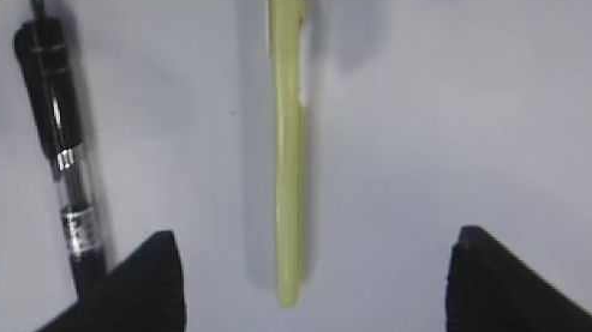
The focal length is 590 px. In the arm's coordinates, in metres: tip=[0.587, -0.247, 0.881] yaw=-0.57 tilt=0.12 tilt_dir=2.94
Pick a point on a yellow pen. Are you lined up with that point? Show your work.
Yellow pen: at (286, 7)
Spot straight below the gripper: (333, 87)
Offset right in the image ≈ -0.014 m
Offset up in the image ≈ 0.029 m
Image right, in the arm's axes = (cos(yaw), sin(yaw)) = (cos(-0.57), sin(-0.57)) = (0.842, -0.540)
Image up, in the arm's axes = (-sin(yaw), cos(yaw)) = (0.540, 0.842)
Move = offset right * image right + offset up * image up = -0.014 * (0.842, -0.540) + 0.029 * (0.540, 0.842) = (0.004, 0.032) m
New position = tip + move = (0.587, -0.247) + (0.004, 0.032) = (0.591, -0.215) m
Length of the move = sqrt(0.004^2 + 0.032^2) = 0.032 m
Lined up (within 0.02 m)? 0.032 >= 0.02, so no
